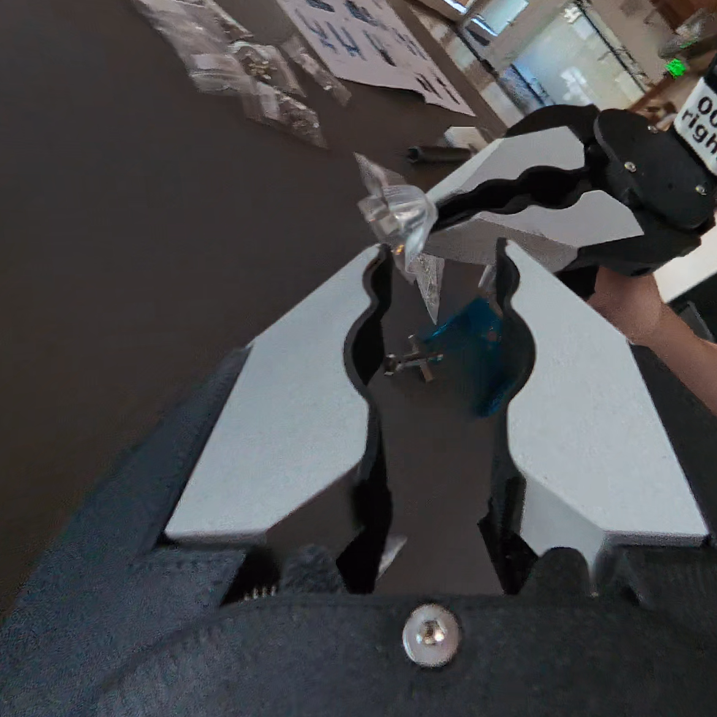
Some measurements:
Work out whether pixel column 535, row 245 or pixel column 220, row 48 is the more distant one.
pixel column 220, row 48
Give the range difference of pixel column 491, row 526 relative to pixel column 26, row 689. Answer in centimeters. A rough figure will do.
18 cm
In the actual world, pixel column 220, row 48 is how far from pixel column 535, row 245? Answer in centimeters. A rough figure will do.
25 cm
